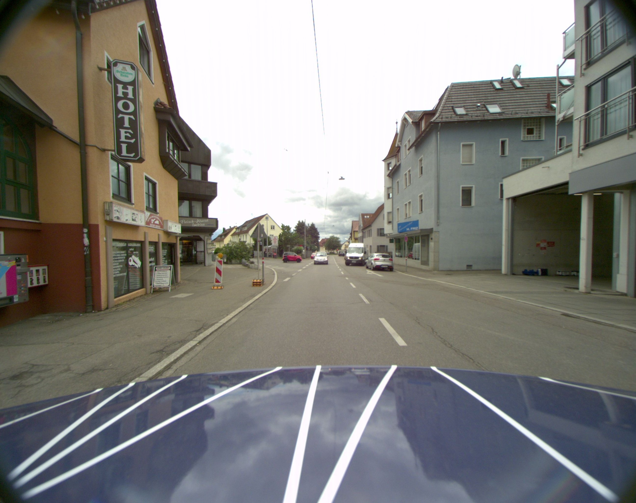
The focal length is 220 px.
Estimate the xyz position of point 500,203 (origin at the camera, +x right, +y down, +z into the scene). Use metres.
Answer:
(13.04, -3.63, 16.06)

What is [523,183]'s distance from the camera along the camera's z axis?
1192 centimetres

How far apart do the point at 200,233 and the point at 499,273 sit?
22.1m

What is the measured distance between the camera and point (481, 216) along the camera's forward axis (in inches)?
636

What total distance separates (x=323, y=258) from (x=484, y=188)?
17121mm

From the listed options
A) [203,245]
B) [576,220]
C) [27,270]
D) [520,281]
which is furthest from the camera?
[203,245]

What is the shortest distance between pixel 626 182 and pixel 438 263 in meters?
10.2

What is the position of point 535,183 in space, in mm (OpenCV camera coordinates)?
(10906, -3567, 11292)

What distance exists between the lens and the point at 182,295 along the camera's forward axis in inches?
345

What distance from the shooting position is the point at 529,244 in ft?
42.9

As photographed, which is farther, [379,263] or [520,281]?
[379,263]

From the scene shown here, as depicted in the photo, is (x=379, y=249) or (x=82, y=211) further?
(x=379, y=249)

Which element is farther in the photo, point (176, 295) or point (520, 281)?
point (520, 281)

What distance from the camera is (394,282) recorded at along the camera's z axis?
12.0 meters

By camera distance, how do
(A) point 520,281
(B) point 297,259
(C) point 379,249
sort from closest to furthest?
(A) point 520,281 < (B) point 297,259 < (C) point 379,249

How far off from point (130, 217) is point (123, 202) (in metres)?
0.61

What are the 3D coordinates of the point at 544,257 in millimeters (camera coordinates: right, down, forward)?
(13209, 171, 13084)

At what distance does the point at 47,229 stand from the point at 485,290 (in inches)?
559

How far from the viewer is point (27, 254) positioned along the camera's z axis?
528cm

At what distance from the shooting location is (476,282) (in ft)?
37.6

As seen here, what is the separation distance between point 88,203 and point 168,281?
12.9 feet

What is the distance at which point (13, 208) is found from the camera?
531cm

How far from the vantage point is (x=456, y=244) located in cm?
1630
